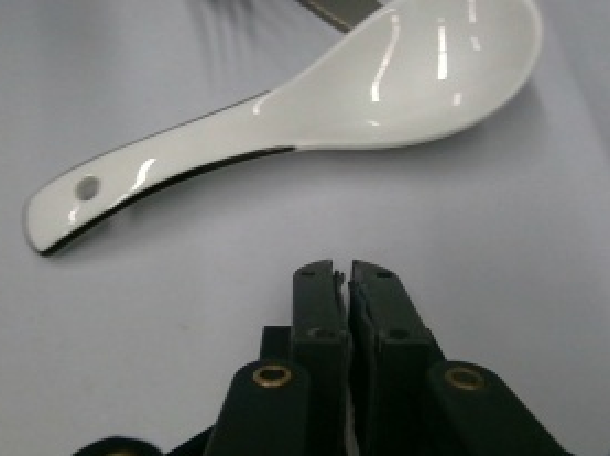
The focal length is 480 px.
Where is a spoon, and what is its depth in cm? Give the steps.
Location: (430, 64)
Edges: (57, 176), (541, 32)
Size in the image = sqrt((541 - 57)^2 + (176 - 32)^2) = 505 px
True size: about 12.0 cm
Depth = focal length * true size / size in the image = 480 * 12.0 / 505 = 11.4 cm
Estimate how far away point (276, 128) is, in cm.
11.9
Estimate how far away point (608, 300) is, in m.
0.115
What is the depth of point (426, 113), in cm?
12.4
